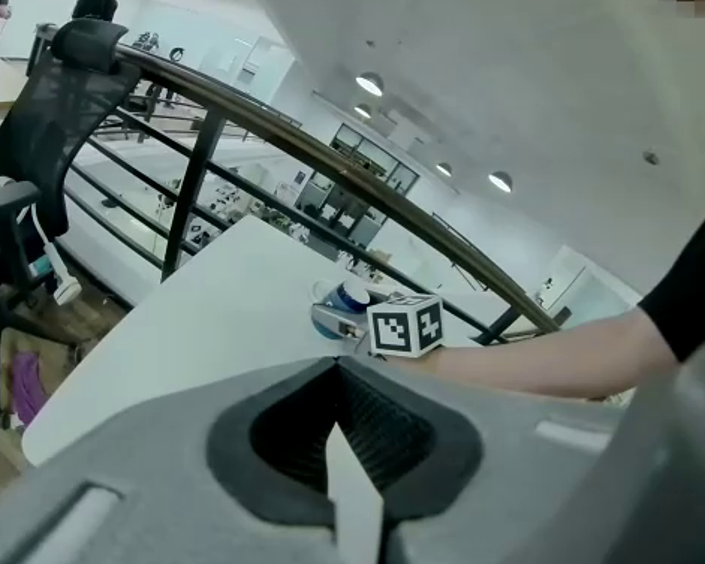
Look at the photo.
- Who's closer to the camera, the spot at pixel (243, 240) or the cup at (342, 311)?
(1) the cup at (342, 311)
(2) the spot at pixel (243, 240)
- 1
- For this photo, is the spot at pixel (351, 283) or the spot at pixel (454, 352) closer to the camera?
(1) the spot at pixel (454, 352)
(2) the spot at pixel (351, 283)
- 1
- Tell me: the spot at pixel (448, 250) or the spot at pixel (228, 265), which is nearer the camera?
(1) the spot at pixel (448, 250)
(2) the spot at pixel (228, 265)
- 2
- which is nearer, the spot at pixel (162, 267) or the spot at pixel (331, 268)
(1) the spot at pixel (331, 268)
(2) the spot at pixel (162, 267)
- 1
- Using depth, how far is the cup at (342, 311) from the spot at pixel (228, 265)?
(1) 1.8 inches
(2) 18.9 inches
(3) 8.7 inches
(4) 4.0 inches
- 3
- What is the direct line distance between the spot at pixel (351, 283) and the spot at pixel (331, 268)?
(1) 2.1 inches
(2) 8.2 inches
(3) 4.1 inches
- 2
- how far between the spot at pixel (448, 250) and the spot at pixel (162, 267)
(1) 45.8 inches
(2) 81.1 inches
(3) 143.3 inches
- 1
